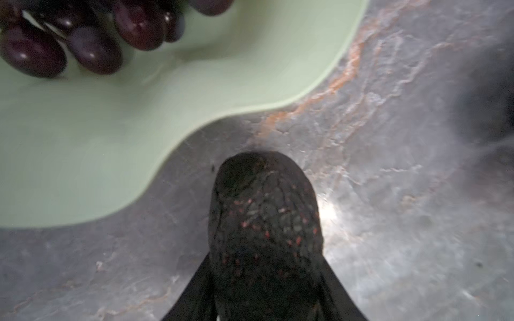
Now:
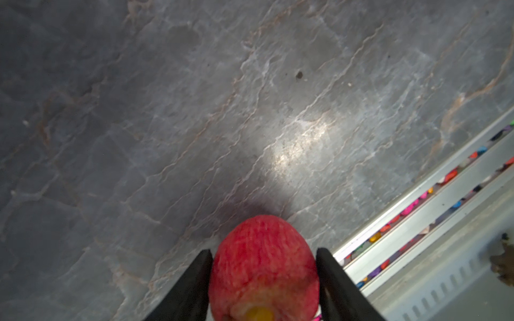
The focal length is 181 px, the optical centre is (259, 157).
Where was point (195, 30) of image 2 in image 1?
[431, 220]
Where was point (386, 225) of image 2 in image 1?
out of view
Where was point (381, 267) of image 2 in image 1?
out of view
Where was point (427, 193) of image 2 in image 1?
out of view
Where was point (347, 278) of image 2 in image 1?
moved
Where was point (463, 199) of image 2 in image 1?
out of view
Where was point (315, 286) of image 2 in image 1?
moved
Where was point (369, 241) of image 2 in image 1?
out of view
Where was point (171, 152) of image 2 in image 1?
[382, 287]
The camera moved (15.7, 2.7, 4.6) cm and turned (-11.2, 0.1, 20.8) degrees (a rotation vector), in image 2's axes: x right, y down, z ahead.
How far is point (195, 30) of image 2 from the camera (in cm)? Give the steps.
Same point in image 1: (431, 220)
Lens distortion: small, but non-square pixels can throw off triangulation
Estimated depth ≈ 8.7 cm
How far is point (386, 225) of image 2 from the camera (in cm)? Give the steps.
Same point in image 1: out of view, so can't triangulate
Estimated depth ≈ 14.0 cm
